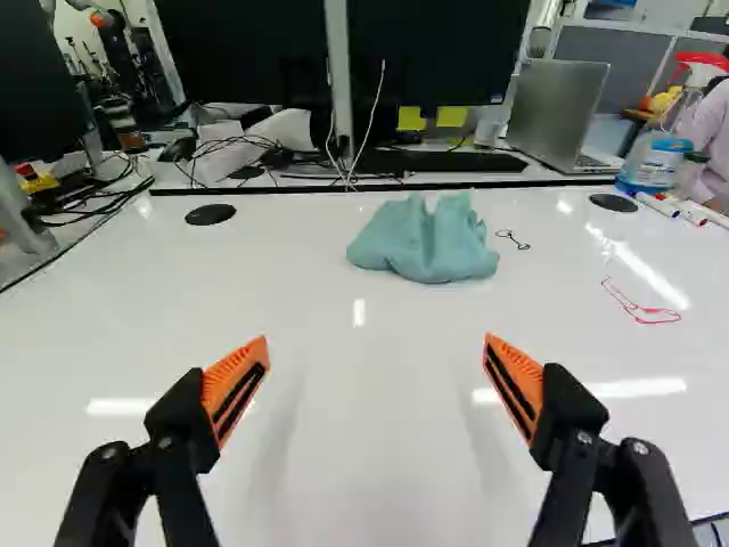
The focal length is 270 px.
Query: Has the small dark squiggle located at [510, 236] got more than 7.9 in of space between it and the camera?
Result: yes
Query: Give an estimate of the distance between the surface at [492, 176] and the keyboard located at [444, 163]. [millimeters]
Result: approximately 124 mm
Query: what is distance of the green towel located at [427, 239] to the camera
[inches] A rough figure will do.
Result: approximately 16 in
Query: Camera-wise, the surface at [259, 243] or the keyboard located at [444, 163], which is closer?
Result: the surface at [259, 243]
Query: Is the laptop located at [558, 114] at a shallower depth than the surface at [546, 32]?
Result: yes
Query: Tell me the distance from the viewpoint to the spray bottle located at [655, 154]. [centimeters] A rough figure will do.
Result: approximately 55 cm
